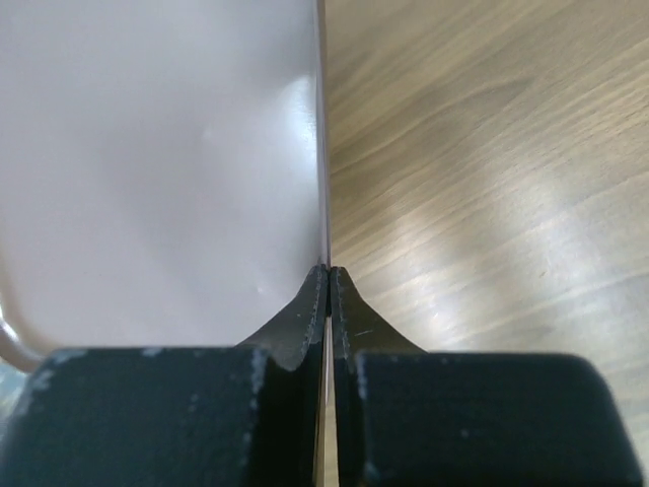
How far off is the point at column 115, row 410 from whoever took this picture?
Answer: 3.1 centimeters
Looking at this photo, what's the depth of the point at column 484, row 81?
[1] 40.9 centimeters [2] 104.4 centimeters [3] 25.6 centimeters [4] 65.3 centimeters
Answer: 3
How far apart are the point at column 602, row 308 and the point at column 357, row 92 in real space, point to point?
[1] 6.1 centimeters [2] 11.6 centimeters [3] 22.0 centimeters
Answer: 3
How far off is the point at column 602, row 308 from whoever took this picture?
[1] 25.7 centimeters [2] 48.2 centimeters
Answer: 1
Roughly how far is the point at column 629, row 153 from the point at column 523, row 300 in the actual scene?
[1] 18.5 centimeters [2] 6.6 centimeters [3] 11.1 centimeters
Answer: 3
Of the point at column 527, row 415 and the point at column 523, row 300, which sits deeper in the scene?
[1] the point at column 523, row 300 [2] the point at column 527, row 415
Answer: 1
